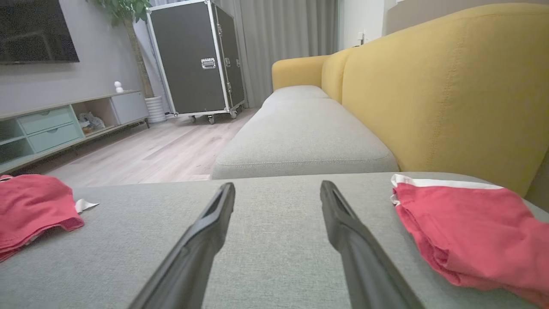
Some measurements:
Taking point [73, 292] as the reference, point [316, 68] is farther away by 223 cm.
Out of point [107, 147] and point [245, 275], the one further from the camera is point [107, 147].
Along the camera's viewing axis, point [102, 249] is 27 cm out.
